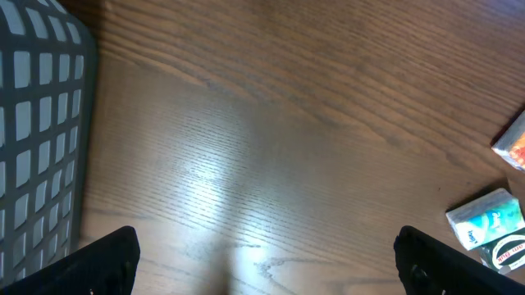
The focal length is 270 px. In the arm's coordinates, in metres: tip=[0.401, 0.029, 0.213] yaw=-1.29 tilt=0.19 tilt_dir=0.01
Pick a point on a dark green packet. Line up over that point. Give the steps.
Dark green packet: pixel (502, 253)
Spot straight below the gripper: (253, 126)
Gap right in the image ≈ 0.327 m
Gap up in the image ≈ -0.166 m
Image right, in the arm's axes = (cos(yaw), sin(yaw)) = (cos(-1.29), sin(-1.29)) = (0.277, -0.961)
Image up, in the arm's axes = (-sin(yaw), cos(yaw)) = (0.961, 0.277)
Move = gap right · image right + gap up · image up = 0.327 · (0.277, -0.961) + (-0.166) · (0.961, 0.277) = (-0.069, -0.360) m
New position = tip + move = (0.401, 0.029) + (-0.069, -0.360) = (0.332, -0.331) m
Distance to move = √((-0.069)² + (-0.360)²) = 0.367 m
Lined up before moving (within 0.02 m)? 0.367 ≥ 0.02, so no
